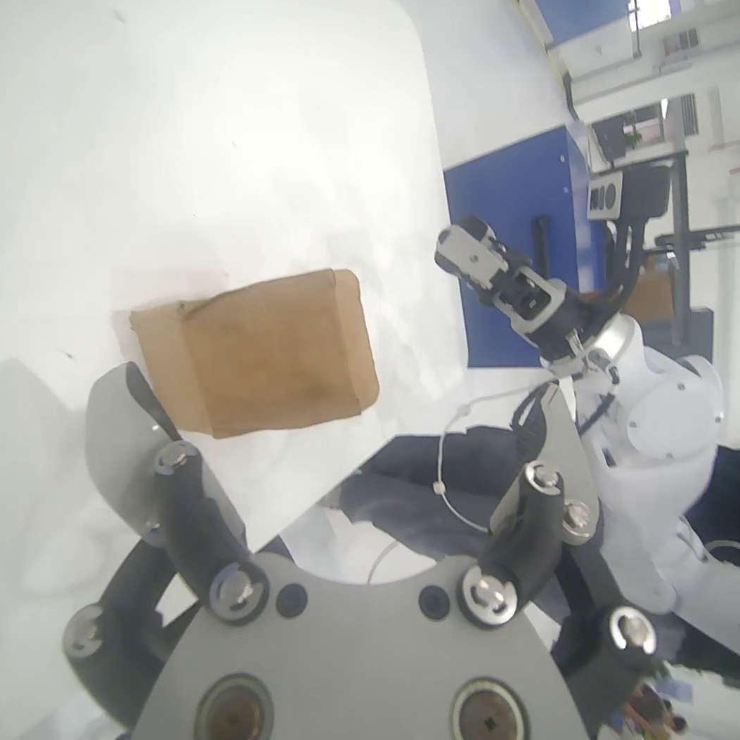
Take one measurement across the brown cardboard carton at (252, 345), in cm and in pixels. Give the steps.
Physical span ≈ 7.4 cm
Edges: (241, 289), (270, 429)
Span in pixels = √((270 − 241)² + (429 − 289)²) = 143 px
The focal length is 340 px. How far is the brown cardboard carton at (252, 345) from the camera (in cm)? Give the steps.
Distance from the camera = focal length × physical span ÷ span in pixels = 340 × 7.4 ÷ 143 = 17.6 cm
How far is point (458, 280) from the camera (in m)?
0.61
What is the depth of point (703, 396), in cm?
24.7
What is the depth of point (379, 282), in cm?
42.9
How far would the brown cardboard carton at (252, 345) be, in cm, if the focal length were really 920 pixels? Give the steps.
Distance from the camera = focal length × physical span ÷ span in pixels = 920 × 7.4 ÷ 143 = 47.6 cm
